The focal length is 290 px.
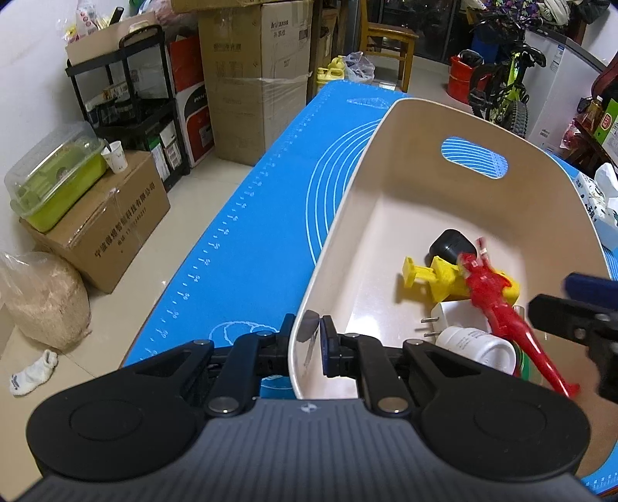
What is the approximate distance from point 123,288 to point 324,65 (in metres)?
1.438

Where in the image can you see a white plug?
[452, 315]

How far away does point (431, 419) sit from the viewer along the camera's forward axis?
0.051 m

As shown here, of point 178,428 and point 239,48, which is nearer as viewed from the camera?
point 178,428

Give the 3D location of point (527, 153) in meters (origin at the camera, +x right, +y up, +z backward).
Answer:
(0.227, 0.104, -0.225)

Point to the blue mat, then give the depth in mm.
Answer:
[270,216], 290 mm

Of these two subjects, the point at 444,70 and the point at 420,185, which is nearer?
the point at 420,185

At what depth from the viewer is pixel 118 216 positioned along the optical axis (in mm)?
669

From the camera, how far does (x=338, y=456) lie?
0.143ft

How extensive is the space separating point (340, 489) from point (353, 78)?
1.786 m

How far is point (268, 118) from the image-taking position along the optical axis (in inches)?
35.17

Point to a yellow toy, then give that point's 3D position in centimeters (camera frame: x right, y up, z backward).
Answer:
[440, 276], at (10.6, -1.9, -21.7)

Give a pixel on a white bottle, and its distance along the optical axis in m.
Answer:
(475, 348), 0.143 m

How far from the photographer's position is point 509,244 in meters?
0.279

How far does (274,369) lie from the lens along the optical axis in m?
0.094

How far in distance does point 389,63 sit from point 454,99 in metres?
0.690

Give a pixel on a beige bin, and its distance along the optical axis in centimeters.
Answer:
[406,128], 25.8 centimeters

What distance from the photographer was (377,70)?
187.4 cm

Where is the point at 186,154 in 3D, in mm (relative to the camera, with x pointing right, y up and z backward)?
(-470, 377, -978)

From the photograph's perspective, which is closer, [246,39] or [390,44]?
[246,39]

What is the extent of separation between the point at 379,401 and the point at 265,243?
0.222 m

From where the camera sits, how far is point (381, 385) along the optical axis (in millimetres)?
66

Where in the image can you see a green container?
(58, 178)
